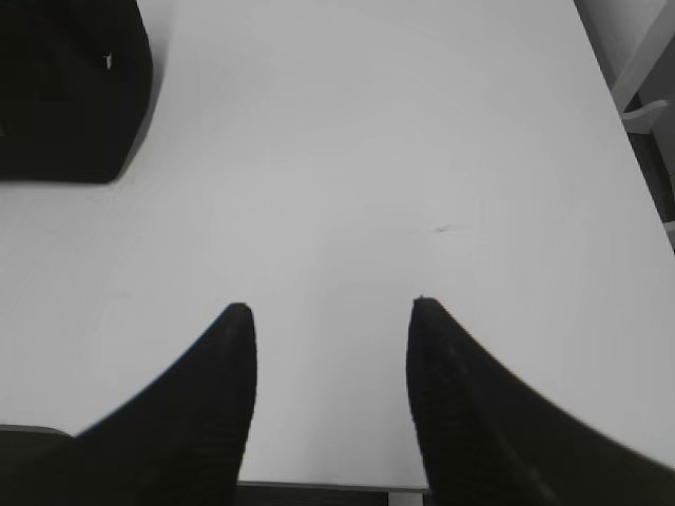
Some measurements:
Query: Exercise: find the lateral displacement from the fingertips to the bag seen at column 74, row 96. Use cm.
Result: From here, 17.3 centimeters left.
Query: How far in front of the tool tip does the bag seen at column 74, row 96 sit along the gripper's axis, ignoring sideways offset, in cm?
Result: Around 27.0 centimeters forward.
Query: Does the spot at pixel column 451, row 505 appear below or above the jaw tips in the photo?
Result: The spot at pixel column 451, row 505 appears below the jaw tips in the photo.
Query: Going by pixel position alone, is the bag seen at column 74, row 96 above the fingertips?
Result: Yes.
